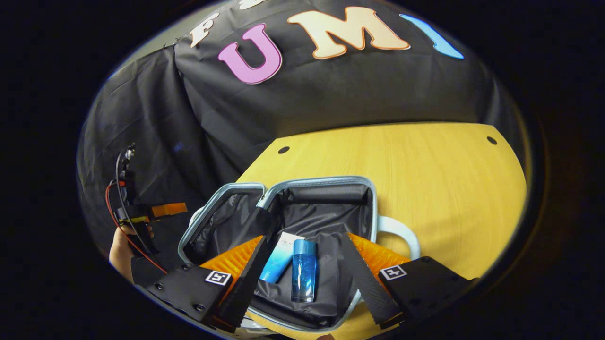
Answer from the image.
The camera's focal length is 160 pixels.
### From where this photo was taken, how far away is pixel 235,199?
Around 0.393 m.

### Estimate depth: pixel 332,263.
Around 0.212 m.

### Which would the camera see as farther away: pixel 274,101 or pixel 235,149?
Pixel 235,149.

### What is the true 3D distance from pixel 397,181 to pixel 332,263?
Around 0.256 m.

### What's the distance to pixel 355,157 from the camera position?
Around 0.433 m.

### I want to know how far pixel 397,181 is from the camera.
Around 0.315 m.

